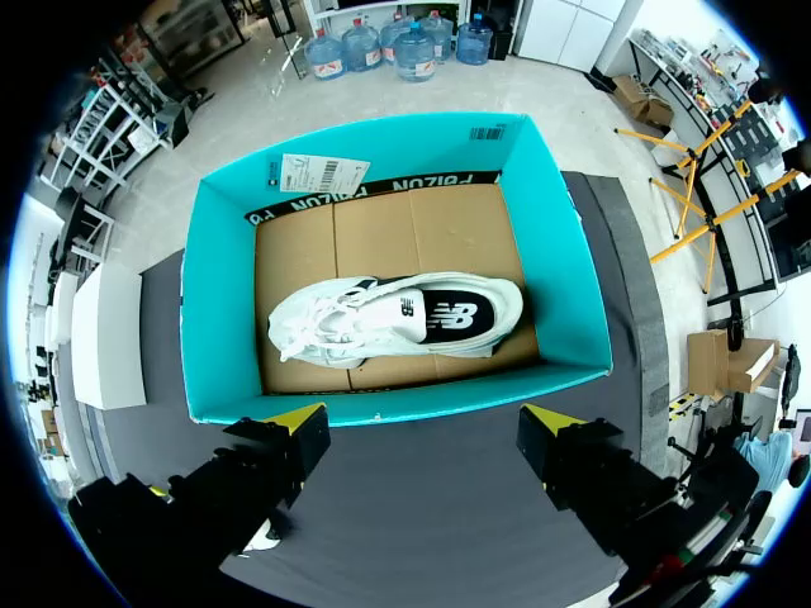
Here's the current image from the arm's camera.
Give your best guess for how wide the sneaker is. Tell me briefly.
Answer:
Somewhere near 7.3cm.
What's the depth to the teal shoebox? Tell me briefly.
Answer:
Looks like 27.9cm.
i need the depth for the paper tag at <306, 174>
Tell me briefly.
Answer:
Roughly 27.8cm.
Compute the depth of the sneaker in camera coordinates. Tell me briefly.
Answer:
The depth is 25.5cm.
